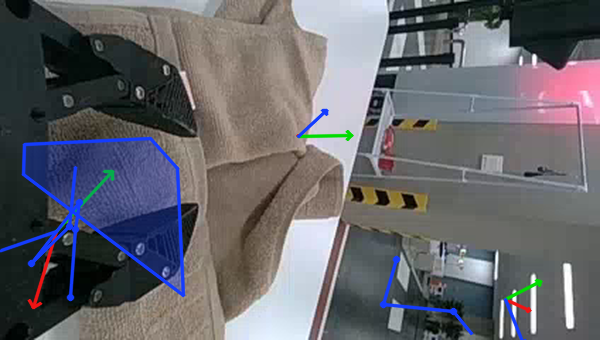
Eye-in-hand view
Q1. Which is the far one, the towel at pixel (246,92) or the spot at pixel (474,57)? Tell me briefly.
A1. The spot at pixel (474,57).

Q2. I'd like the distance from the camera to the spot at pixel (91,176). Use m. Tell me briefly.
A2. The depth is 0.17 m.

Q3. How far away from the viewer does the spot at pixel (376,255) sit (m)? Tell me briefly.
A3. Looks like 4.51 m.

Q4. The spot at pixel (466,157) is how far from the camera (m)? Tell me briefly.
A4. 2.15 m or so.

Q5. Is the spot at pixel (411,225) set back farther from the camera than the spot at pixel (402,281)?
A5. No.

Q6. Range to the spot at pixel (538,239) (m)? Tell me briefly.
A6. It's 2.06 m away.

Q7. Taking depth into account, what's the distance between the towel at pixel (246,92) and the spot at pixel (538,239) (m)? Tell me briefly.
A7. They're about 2.50 m apart.

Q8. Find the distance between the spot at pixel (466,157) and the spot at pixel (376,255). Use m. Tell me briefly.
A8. I get 2.72 m.

